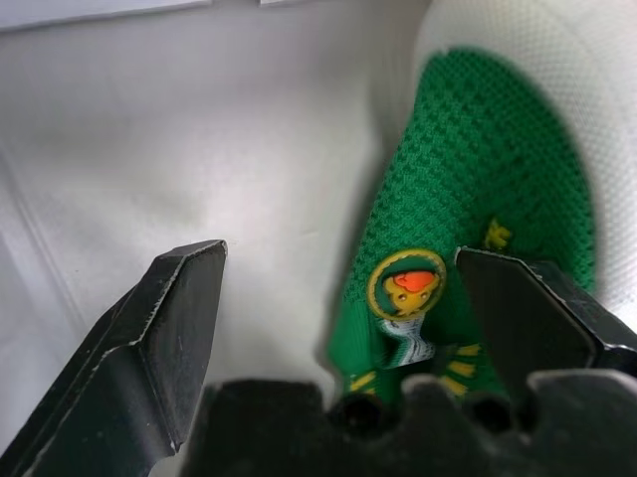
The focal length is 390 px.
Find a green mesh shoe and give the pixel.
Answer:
(468,198)

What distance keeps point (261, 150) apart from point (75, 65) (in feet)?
0.179

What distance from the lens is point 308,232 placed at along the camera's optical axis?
0.136 meters

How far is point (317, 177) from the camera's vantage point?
13.2 cm

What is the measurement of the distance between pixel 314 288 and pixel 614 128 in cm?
9.9

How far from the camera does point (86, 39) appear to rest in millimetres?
101

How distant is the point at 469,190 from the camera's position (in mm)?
103

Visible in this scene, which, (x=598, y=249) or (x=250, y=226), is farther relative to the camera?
(x=250, y=226)

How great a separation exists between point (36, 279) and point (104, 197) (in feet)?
0.101

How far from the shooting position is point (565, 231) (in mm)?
85

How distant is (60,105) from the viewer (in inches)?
4.07

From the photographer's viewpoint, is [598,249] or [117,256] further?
[117,256]

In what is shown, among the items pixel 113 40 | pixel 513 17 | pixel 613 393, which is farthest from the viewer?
pixel 113 40

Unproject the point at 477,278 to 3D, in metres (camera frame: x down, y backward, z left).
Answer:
(0.009, -0.088, -0.037)

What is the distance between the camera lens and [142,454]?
64 mm

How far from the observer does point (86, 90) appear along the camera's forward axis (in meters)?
0.105

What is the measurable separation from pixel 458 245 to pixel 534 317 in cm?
4.2

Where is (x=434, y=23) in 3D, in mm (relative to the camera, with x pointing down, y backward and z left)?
(-51, -93, -29)
